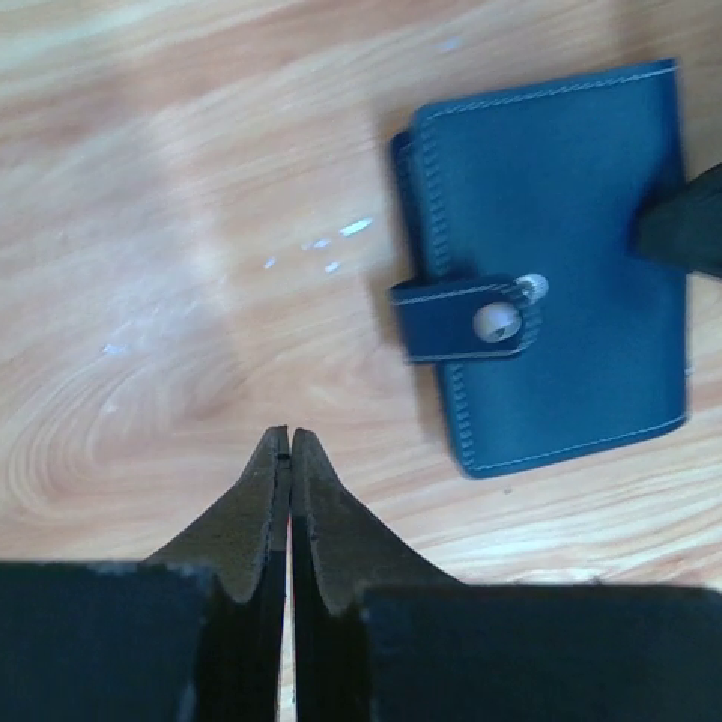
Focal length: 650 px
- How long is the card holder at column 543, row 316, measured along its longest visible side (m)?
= 0.107
